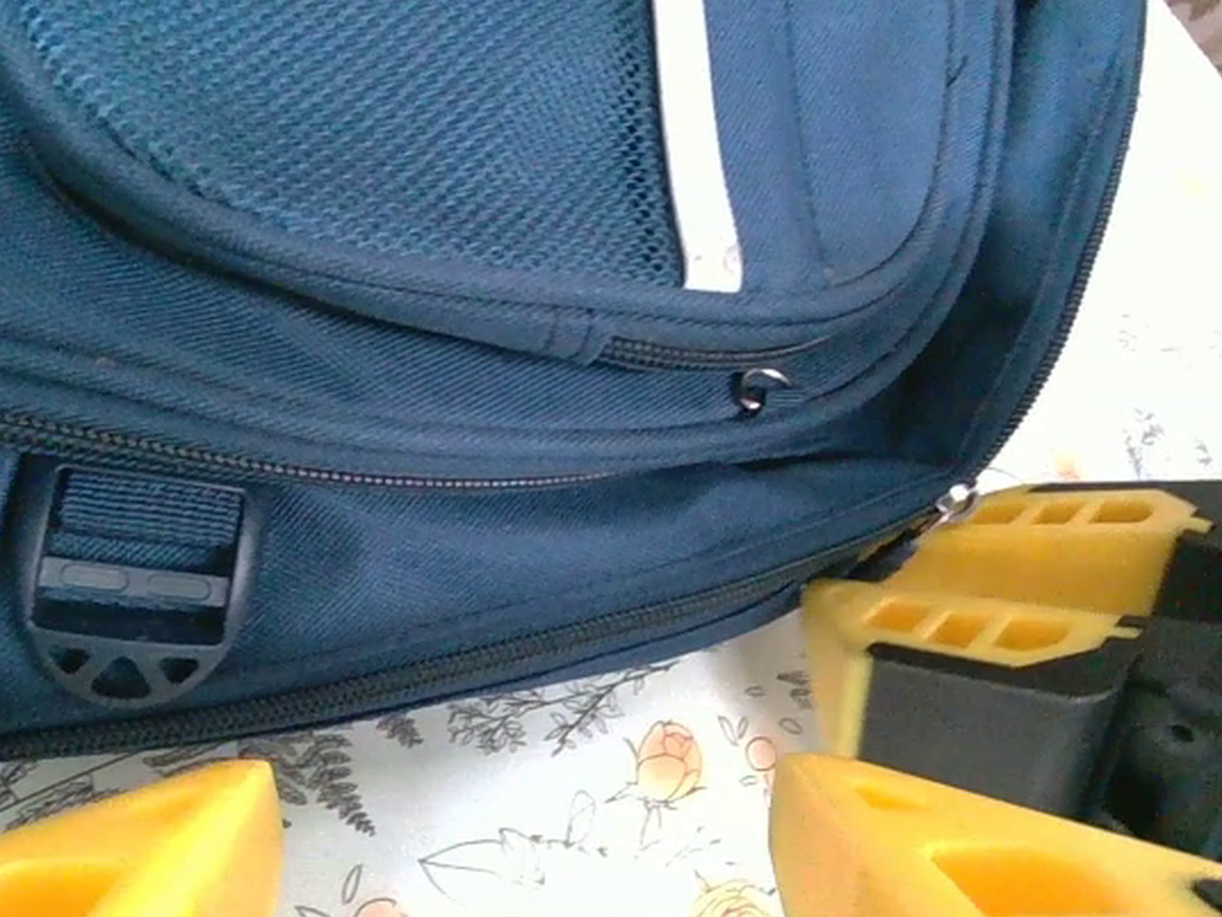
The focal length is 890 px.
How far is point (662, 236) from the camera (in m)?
0.13
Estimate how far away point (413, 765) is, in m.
0.18
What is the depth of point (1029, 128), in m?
0.18
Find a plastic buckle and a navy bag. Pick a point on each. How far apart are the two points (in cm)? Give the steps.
Plastic buckle: pixel (165, 635), depth ≈ 11.8 cm
Navy bag: pixel (311, 322), depth ≈ 11.1 cm
Gap in the image plane ≈ 4.5 cm
Depth gap = 11.8 - 11.1 = 0.7 cm
Distance = sqrt(gap in the image plane^2 + depth gap^2) = sqrt(4.5^2 + 0.7^2) = 4.6 cm
